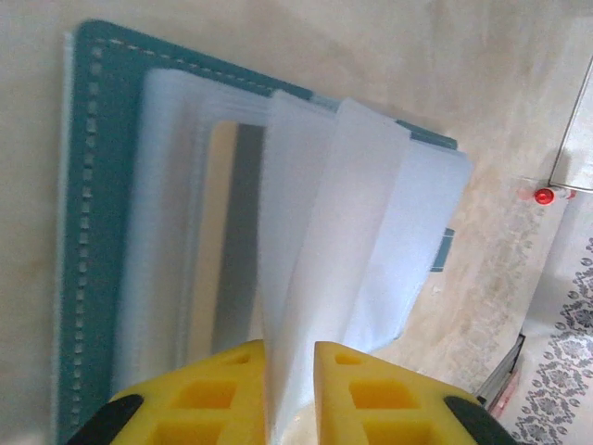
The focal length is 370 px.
<question>The point at (x=576, y=301) or the point at (x=221, y=364): which one is nearer the camera? Answer in a sentence.</question>
<answer>The point at (x=221, y=364) sits closer.</answer>
<question>Camera distance of the point at (x=374, y=373)? Roughly is fine. Tell me briefly.</question>
<answer>Maybe 72 mm.</answer>
<question>Hey, which is nearer the camera, the point at (x=524, y=328) or the point at (x=116, y=320)? Answer in a sentence.</question>
<answer>The point at (x=116, y=320) sits closer.</answer>
